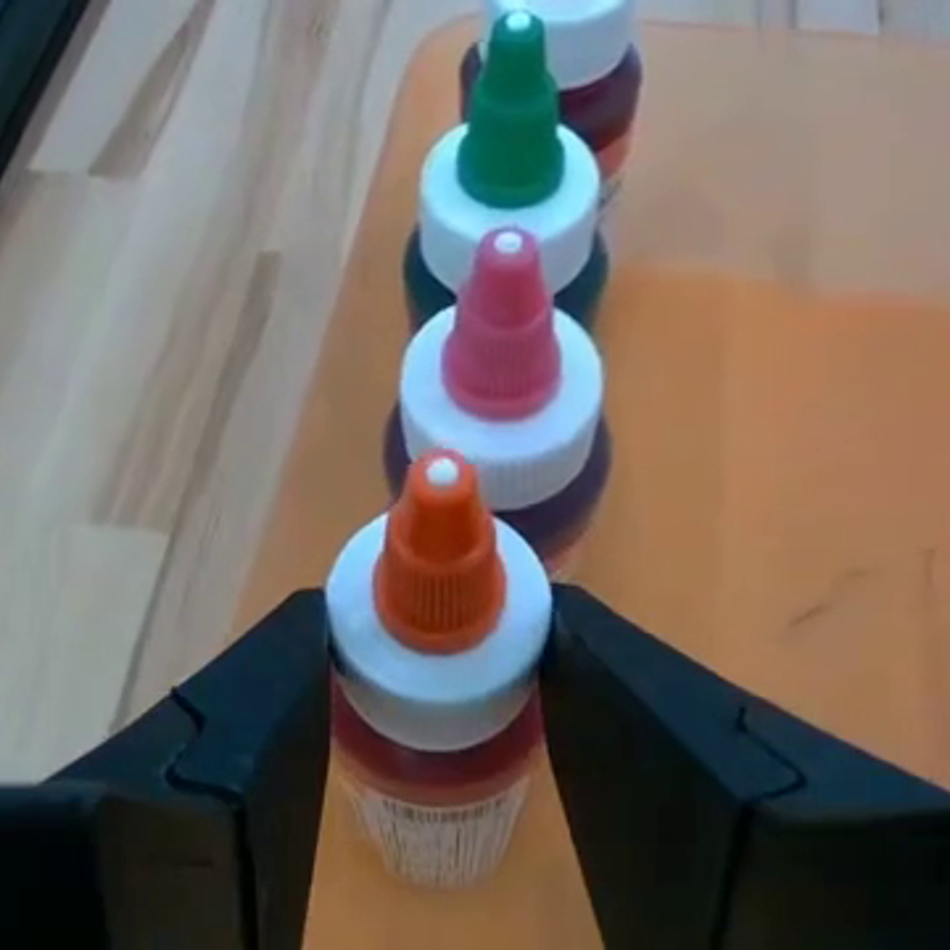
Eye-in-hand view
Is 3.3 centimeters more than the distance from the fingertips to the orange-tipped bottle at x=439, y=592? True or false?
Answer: true
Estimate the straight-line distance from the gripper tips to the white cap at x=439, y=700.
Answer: 17 millimeters
